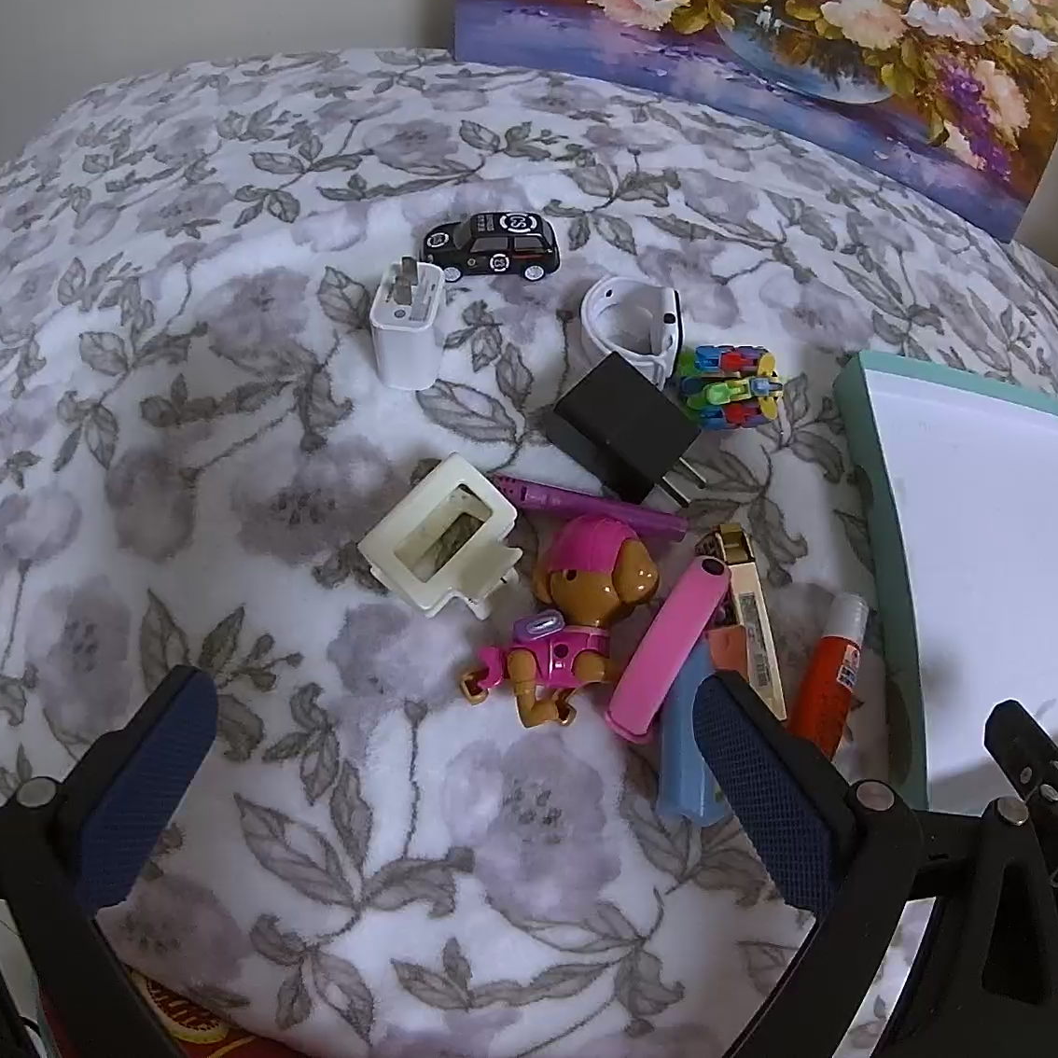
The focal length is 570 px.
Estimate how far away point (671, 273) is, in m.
0.285
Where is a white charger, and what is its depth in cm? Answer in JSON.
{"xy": [411, 293], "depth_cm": 23.1}
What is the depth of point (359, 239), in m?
0.299
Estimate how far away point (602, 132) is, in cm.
34.9
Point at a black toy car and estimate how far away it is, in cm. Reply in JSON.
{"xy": [494, 243], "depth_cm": 26.8}
